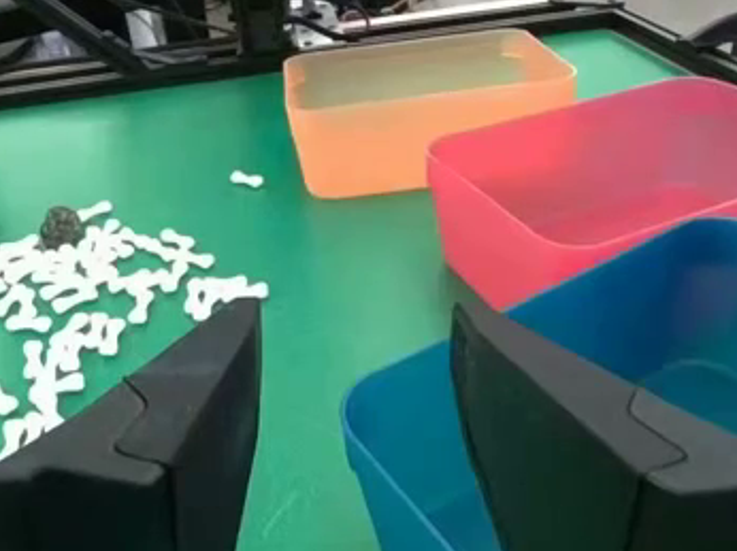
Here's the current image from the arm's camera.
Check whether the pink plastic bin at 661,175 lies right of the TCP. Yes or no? Yes
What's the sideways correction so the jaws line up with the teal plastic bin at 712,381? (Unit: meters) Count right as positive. 0.164
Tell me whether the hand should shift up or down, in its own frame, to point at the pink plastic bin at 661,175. down
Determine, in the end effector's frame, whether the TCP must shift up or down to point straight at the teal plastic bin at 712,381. down
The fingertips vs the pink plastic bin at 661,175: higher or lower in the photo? Lower
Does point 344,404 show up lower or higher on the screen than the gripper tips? Lower
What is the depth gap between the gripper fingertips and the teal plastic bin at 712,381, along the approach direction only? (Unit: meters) 0.148
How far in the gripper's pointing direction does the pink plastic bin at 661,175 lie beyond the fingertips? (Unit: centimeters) 30.0
